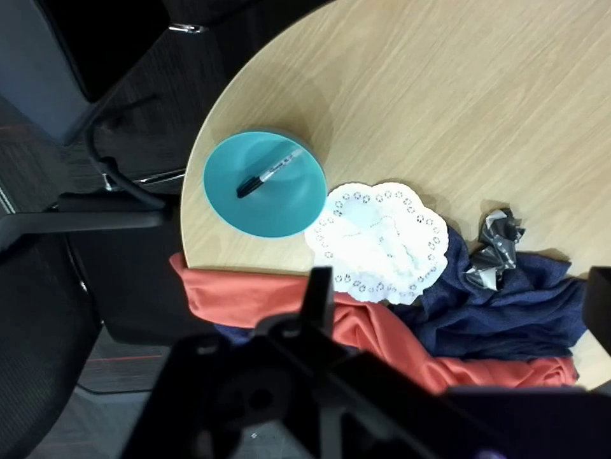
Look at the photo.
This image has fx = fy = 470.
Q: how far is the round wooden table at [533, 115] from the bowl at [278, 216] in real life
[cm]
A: Approximately 39.7 centimetres
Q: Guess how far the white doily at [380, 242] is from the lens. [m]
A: Approximately 0.778 metres
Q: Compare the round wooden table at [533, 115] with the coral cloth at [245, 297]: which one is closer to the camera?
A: The round wooden table
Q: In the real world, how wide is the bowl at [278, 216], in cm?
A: Approximately 17.2 centimetres
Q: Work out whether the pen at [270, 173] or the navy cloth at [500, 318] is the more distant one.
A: The navy cloth
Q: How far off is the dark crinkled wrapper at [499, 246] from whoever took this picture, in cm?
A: Approximately 76.0 centimetres
